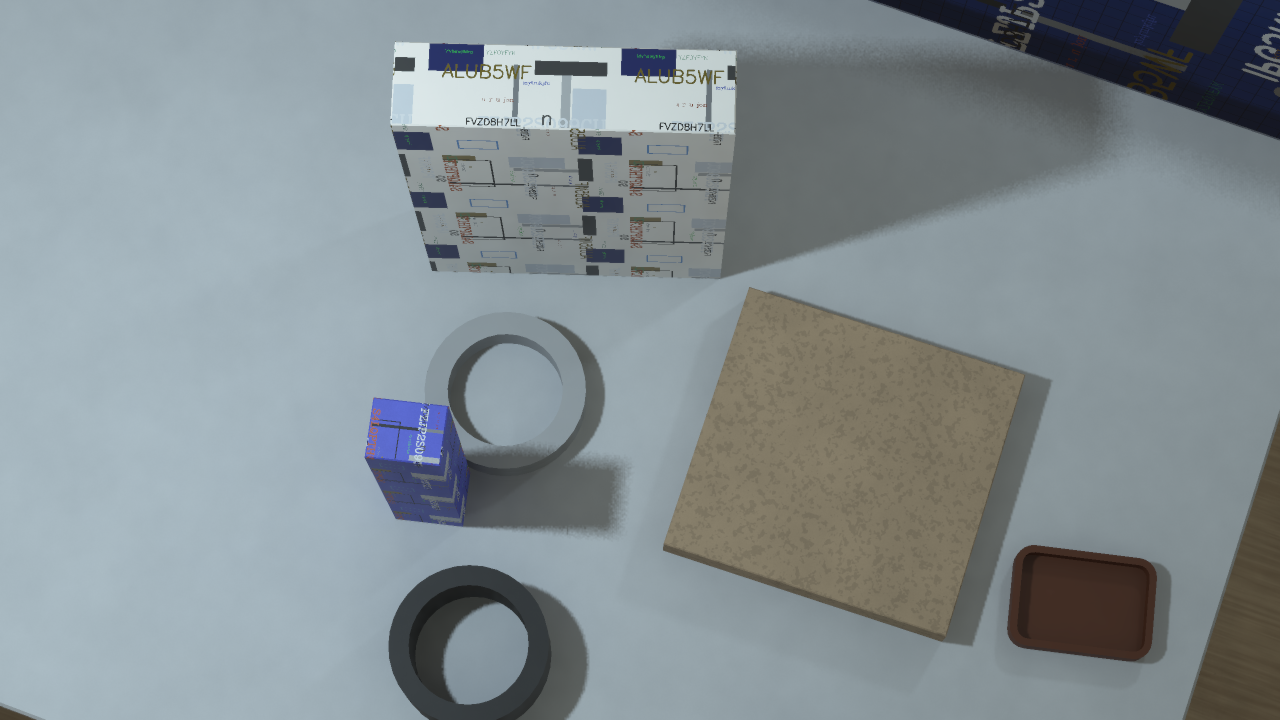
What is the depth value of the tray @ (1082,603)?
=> 1.64m.
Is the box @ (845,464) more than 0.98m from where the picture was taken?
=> Yep.
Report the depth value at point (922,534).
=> 1.63m.
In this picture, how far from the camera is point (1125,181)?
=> 1.72m.
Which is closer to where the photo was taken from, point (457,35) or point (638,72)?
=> Point (638,72).
